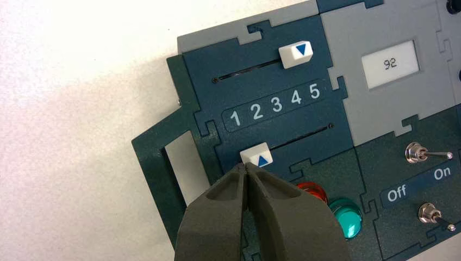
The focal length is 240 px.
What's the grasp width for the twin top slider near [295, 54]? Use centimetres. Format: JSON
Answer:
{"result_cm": 1.4}
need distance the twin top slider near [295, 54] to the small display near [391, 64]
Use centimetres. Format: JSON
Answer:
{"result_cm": 9.1}
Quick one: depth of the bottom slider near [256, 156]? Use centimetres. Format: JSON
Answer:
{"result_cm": 15.5}
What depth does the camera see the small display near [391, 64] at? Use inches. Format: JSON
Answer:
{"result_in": 7.1}
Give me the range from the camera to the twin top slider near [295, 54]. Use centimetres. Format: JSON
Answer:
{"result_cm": 14.7}
